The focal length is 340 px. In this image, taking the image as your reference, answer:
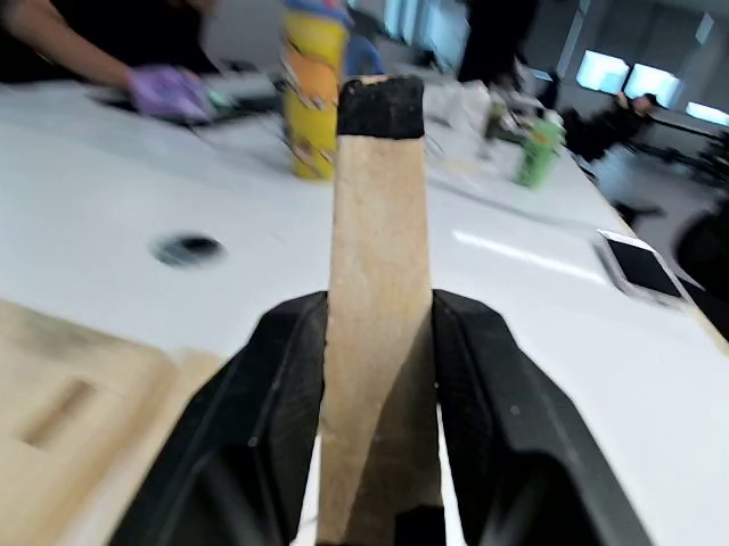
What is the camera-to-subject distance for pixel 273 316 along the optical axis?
0.074 m

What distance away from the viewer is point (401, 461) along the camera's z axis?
7.9 cm

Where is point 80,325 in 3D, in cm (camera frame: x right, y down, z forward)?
(-17.3, 2.2, 20.6)

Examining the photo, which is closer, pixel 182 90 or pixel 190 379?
pixel 190 379

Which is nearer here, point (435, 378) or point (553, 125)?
point (435, 378)

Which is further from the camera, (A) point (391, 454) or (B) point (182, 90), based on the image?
(B) point (182, 90)

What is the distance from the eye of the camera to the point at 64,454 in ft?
0.500

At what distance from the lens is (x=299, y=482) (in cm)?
6.6

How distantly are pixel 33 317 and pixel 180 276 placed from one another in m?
0.106

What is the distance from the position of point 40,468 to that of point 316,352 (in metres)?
0.158

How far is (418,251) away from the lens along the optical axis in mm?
95

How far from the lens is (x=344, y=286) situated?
0.091 metres

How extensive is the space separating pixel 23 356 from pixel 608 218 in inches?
32.95

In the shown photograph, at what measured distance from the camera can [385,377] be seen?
0.275 ft

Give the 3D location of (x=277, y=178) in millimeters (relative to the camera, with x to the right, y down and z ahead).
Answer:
(-145, -176, 542)

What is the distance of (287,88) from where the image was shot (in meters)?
0.496

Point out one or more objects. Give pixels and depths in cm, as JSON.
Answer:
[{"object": "short black-tipped crossbar", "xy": [378, 226], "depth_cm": 9.7}]

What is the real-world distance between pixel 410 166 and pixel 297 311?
0.058 meters
